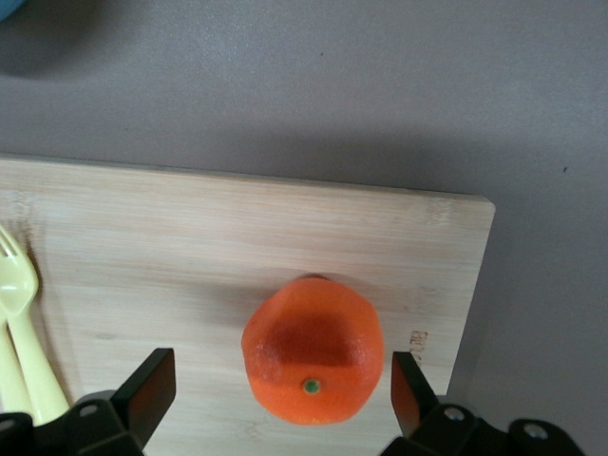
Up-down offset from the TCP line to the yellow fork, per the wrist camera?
Jog 2.6 centimetres up.
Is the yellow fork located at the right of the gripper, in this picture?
no
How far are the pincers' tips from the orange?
Around 1.7 centimetres to the orange.
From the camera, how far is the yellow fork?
Somewhere near 21.3 centimetres.
